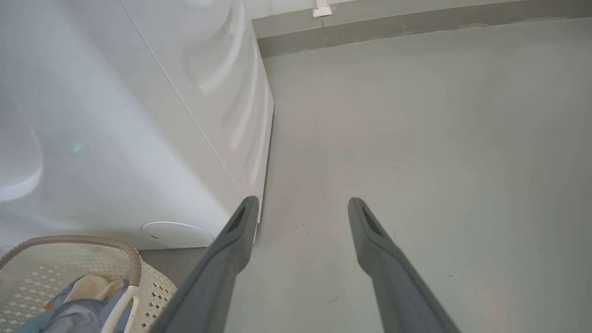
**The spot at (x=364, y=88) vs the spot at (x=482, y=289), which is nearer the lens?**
The spot at (x=482, y=289)

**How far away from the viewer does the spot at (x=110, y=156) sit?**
20.7 centimetres

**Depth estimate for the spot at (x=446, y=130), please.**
48.1 centimetres

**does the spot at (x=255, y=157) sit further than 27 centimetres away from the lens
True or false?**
True

